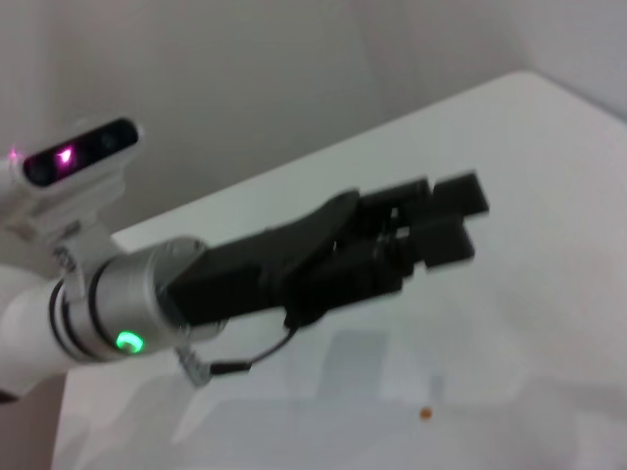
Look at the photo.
Q1. Am I right that the spot at (39,169) is closer to the camera than the spot at (471,433), or not? (yes/no)
A1. Yes.

Q2. Give the range difference of the spot at (416,89) relative to the spot at (228,428). (Unit: mm) Leave out the unit.
A2. 504

Q3. Tell me the distance from the camera to the spot at (319,141). (Unit: mm) Leave out the unit.
A3. 1039

